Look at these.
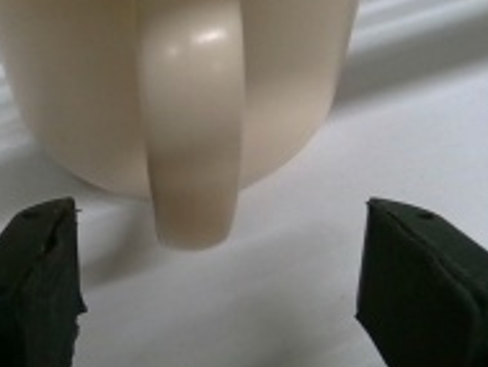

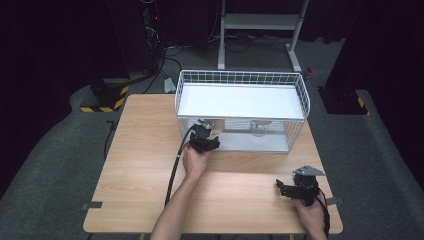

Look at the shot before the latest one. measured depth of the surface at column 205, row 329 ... 5 inches.
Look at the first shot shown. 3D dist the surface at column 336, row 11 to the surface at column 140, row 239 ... 3 inches.
